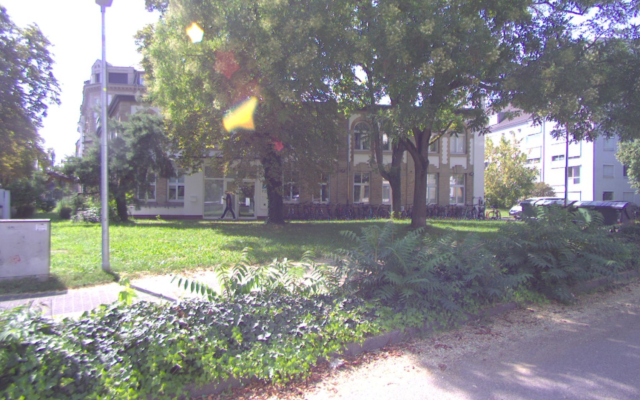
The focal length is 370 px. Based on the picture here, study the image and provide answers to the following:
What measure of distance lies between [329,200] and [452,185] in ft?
31.2

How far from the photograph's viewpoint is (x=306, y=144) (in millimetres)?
13462

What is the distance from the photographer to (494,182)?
1641 inches

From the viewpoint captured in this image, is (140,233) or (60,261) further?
(140,233)

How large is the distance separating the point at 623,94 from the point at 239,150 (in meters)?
11.5

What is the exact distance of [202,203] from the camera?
2484 cm

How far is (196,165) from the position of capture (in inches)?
769

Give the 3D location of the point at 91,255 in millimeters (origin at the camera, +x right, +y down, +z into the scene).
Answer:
(-4616, 1090, 7433)

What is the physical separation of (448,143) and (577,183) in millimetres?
28995

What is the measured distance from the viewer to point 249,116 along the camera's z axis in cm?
941

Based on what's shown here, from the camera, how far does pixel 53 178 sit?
16910 mm

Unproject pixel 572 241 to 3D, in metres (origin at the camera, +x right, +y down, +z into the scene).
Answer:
(3.94, 0.62, 5.90)

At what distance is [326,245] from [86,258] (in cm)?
525

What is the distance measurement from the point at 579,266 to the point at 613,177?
167ft

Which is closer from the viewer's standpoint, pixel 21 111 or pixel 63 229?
pixel 63 229

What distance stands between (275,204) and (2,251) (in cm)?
1288

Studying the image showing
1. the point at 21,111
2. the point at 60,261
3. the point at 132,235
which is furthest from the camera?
the point at 21,111

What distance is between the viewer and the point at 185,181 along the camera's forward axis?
22.8m

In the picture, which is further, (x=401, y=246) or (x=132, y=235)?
(x=132, y=235)

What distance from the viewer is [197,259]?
7.47m

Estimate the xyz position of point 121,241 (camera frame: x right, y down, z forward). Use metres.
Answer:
(-4.98, 1.01, 9.24)

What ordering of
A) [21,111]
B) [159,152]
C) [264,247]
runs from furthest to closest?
1. [21,111]
2. [159,152]
3. [264,247]

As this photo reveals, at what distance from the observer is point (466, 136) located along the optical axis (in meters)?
27.3
